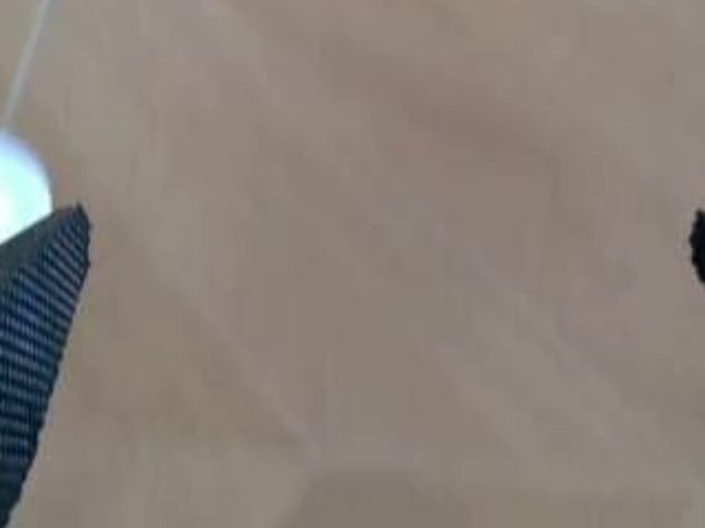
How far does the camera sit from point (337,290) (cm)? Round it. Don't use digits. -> forty-three centimetres
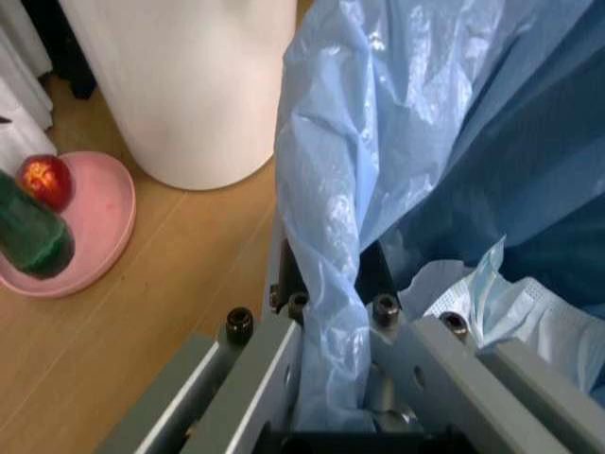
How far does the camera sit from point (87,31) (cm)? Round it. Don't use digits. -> thirty-nine centimetres
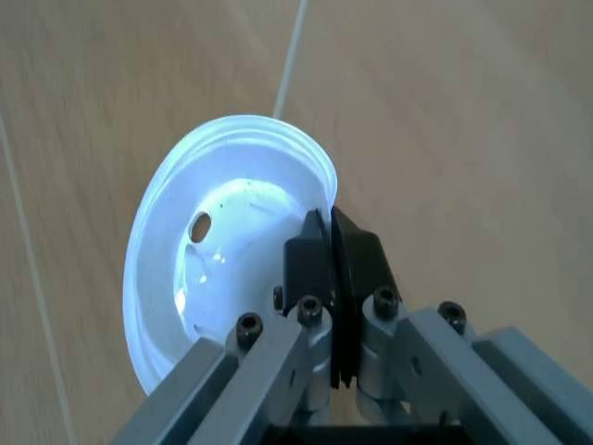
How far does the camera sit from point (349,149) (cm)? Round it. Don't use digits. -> eighteen centimetres
